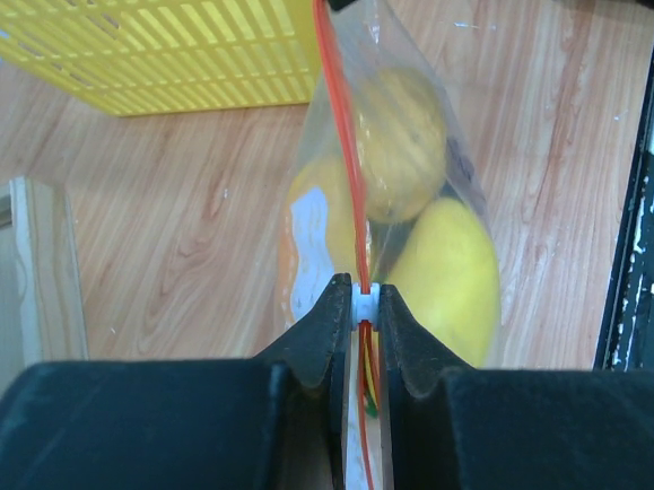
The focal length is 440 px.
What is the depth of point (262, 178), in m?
0.428
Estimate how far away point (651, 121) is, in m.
0.385
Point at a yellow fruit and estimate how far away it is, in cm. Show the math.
Pixel: (445, 272)
Endpoints: (410, 236), (499, 313)
Size in pixels = √((499 − 410)² + (313 − 236)²) = 118 px
Physical size ≈ 6.8 cm
Distance = focal length × physical size ÷ size in pixels = 440 × 6.8 ÷ 118 = 25.4 cm
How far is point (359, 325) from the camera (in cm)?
13.8
